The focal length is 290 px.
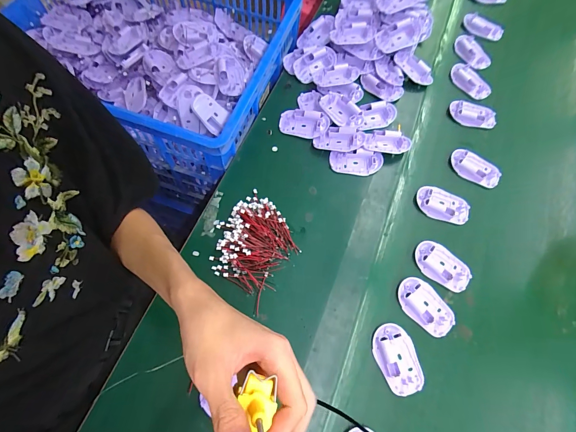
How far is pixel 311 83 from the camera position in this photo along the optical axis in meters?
0.61

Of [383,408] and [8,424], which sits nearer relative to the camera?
[8,424]

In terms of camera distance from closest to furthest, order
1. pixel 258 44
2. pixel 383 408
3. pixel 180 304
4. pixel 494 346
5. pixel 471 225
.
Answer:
pixel 180 304 → pixel 383 408 → pixel 494 346 → pixel 471 225 → pixel 258 44

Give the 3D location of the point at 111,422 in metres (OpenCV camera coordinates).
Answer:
(-0.235, 0.275, 0.378)

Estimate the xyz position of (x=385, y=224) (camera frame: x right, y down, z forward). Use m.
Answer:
(0.172, 0.015, 0.523)

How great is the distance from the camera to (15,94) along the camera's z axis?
0.665ft

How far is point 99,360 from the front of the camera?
0.40 m

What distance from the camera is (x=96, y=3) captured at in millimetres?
713

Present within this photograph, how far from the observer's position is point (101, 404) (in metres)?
0.38

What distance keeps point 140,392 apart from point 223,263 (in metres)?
0.21

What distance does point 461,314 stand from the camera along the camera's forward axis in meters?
0.47

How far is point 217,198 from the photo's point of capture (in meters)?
0.52

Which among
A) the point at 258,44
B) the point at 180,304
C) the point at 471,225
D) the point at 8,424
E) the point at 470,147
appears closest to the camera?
the point at 180,304

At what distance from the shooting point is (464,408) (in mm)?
424

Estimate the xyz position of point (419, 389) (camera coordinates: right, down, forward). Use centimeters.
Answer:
(19.0, 25.1, 42.8)

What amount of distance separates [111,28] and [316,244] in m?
0.68

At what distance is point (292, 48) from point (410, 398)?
698 mm

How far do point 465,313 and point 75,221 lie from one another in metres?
0.55

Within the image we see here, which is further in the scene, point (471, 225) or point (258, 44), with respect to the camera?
point (258, 44)

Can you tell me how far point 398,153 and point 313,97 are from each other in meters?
0.21

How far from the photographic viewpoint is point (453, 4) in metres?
0.75

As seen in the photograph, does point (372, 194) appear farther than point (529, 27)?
No

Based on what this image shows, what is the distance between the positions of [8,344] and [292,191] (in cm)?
41.2
